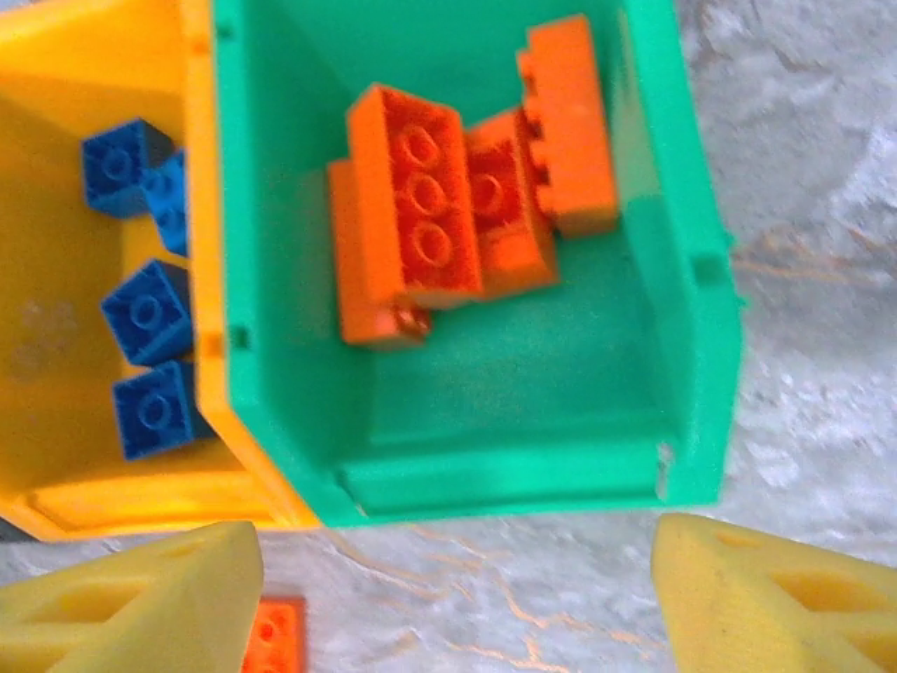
Which lies at a greater distance from the gripper's fingertips, the yellow bin at pixel (88,66) or the orange brick at pixel (407,139)? yellow bin
Which object has the larger distance to the gripper's fingertips, the orange-red lego at pixel (519,258) or the blue lego at pixel (117,154)? blue lego
